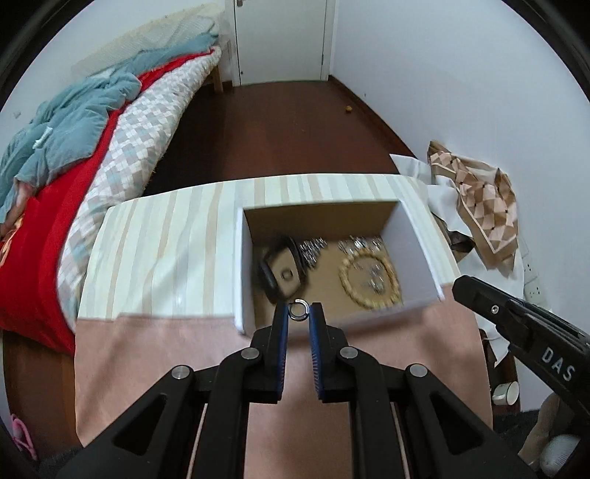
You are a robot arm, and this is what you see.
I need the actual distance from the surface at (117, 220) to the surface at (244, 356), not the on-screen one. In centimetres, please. Approximately 37.7 cm.
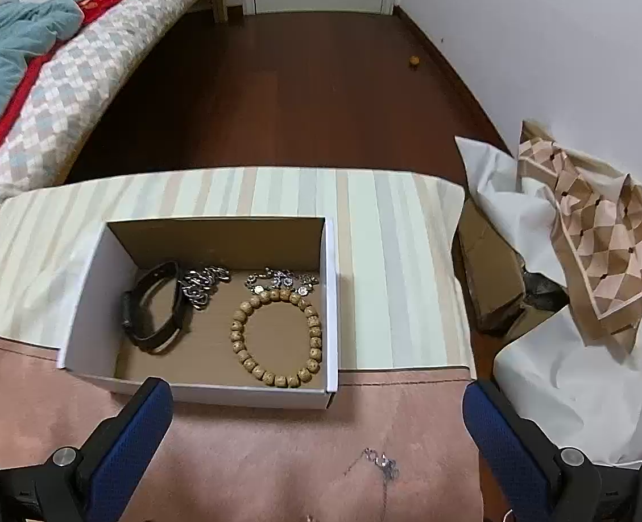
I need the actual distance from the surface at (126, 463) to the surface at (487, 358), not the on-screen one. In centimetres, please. Approximately 78.8 cm.
